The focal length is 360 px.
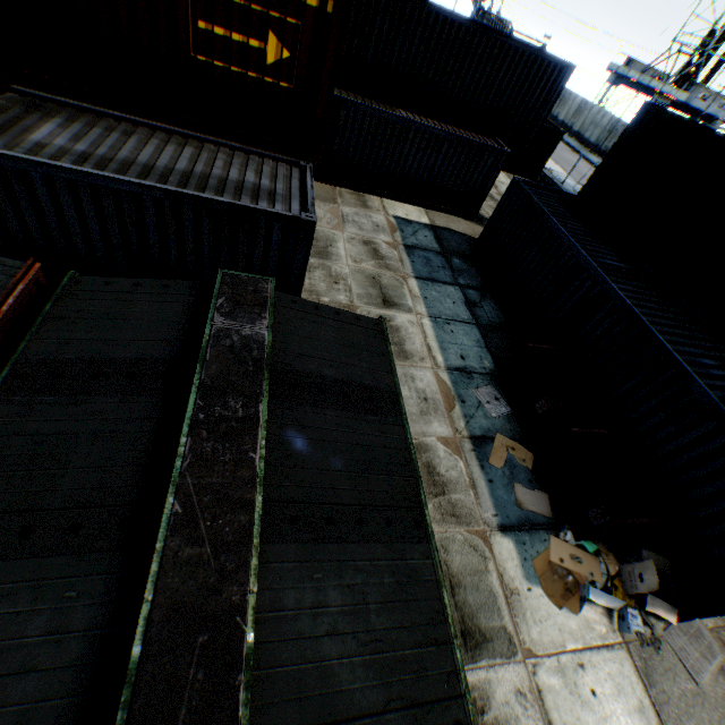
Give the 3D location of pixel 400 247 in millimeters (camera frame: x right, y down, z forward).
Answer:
(1372, -4158, 13109)

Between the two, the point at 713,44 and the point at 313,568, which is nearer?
the point at 313,568

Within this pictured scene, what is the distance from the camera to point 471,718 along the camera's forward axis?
218 centimetres

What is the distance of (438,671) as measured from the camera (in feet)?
7.43

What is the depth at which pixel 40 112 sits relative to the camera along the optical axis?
6430mm

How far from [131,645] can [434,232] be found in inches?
595

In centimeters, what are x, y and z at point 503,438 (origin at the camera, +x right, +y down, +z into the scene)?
(331, 180, 852)

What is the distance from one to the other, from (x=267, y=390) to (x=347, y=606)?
1572 mm

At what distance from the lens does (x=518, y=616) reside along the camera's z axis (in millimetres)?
6031

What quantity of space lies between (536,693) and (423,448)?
13.4ft

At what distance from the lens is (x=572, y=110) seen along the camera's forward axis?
140ft

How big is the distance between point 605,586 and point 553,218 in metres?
9.35

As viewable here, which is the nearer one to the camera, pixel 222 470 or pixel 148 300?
pixel 222 470

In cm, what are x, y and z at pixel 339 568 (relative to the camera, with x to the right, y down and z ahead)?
(-15, 136, 240)

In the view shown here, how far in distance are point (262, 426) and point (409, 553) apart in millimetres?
1431

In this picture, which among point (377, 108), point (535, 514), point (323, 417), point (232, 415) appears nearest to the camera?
point (232, 415)

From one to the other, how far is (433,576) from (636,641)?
654 centimetres

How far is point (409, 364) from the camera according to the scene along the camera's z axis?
925cm

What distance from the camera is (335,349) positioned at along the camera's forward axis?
3725mm

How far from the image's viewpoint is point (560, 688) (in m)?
5.53

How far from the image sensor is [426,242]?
13945 millimetres

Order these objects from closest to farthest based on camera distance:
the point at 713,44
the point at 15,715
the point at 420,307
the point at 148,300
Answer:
the point at 15,715, the point at 148,300, the point at 420,307, the point at 713,44

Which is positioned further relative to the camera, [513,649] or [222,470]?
[513,649]
